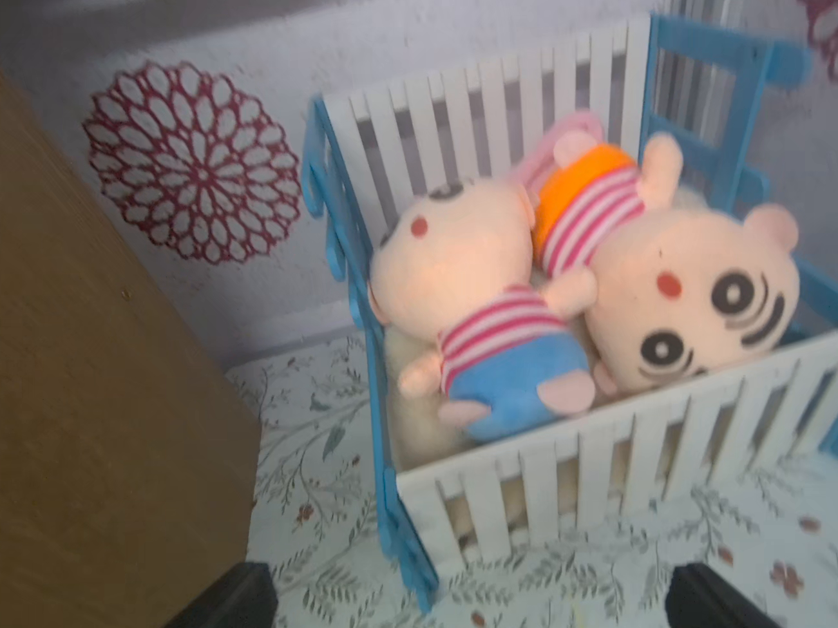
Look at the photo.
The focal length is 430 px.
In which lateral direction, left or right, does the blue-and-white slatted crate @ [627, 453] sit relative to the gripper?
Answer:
Right, that's it.
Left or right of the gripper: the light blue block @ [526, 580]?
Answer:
There isn't a light blue block in this view.
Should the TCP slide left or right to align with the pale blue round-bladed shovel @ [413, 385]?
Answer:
I don't see any pale blue round-bladed shovel in this image.
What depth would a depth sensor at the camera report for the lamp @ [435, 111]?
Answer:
I don't see a lamp.
